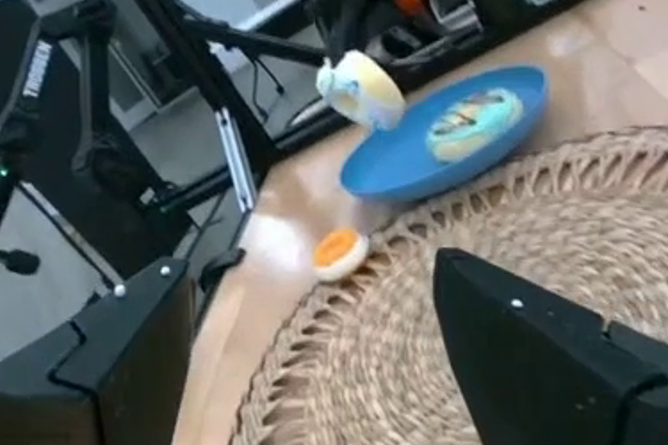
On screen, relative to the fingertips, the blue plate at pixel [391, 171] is higher.
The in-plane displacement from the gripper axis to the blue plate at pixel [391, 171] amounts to 106 millimetres right and 125 millimetres down.
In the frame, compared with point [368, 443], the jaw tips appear higher.
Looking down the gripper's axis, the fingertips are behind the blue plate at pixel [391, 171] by 401 millimetres.
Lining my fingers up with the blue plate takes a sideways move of 106 millimetres right.
